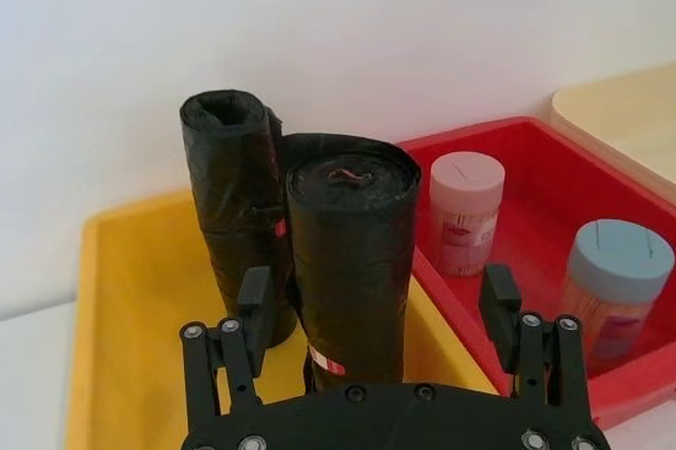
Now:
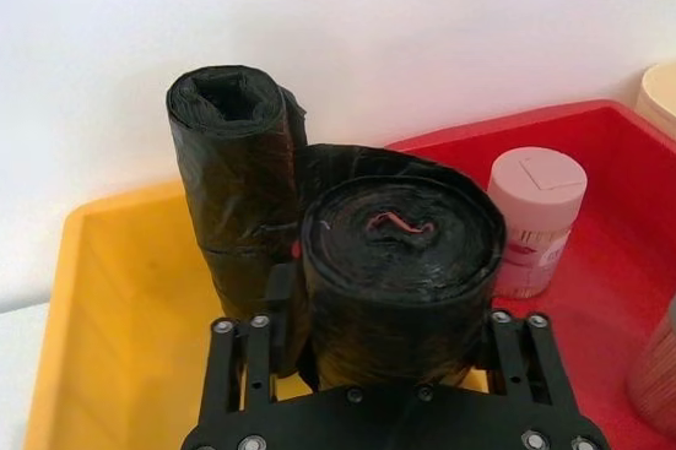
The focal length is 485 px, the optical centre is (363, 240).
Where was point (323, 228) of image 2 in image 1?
[299, 179]
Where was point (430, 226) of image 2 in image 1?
[369, 175]
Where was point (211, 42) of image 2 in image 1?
[202, 78]
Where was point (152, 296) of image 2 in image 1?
[153, 293]
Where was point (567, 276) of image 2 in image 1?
[502, 258]
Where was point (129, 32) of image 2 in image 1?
[137, 71]
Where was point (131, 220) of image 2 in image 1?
[136, 226]
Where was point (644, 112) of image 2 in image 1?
[555, 124]
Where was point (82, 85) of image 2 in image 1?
[97, 114]
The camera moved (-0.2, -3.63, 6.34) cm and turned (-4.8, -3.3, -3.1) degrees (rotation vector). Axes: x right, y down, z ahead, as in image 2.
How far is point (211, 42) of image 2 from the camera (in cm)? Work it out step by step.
Match in image 1: (202, 78)
Lens distortion: small
Without the rotation = (202, 78) rotated by (4.8, 3.3, 3.1) degrees = (238, 27)
Shift in x = 238 − 211 = 27 px
Pixels from centre = 238 − 363 = -125 px
Depth = (focal length × move right − pixels from centre × move ahead) ÷ shift = (485 × (-0.2) − (-125) × 6.34) ÷ 27 = (-97 − (-792.5)) ÷ 27 = 695.5 ÷ 27 = 25.8 cm
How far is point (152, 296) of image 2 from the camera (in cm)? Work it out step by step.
Match in image 1: (153, 293)
Lens distortion: small
Without the rotation = (153, 293) rotated by (4.8, 3.3, 3.1) degrees = (185, 241)
Shift in y = 241 − 296 = -55 px
Pixels from centre = 241 − 240 = 1 px
Depth = (focal length × move down − pixels from centre × move ahead) ÷ shift = (485 × (-3.63) − 1 × 6.34) ÷ (-55) = (-1760.55 − 6.34) ÷ (-55) = -1766.89 ÷ (-55) = 32.1 cm
